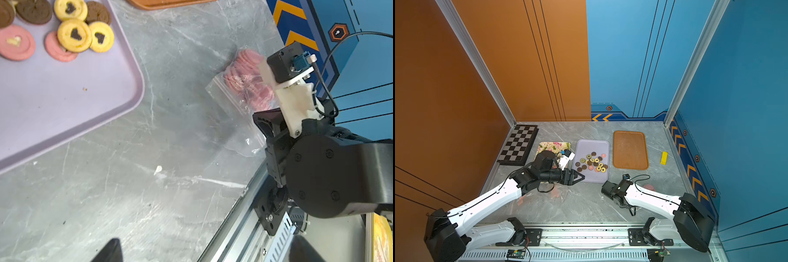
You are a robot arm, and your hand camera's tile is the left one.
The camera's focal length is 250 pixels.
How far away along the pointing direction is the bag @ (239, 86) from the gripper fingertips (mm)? Something like 303 millimetres.
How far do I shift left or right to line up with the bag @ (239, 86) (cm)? For the bag @ (239, 86): 5 centimetres to the right.
